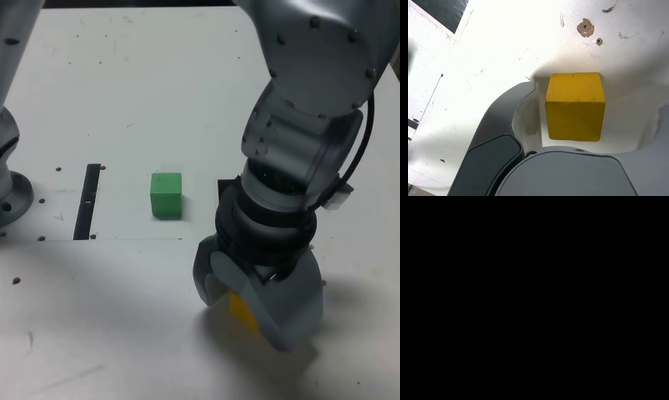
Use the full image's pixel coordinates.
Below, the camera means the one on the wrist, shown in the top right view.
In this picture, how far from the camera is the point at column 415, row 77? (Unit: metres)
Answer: 0.176 m.
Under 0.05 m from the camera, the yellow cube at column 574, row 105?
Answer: No.
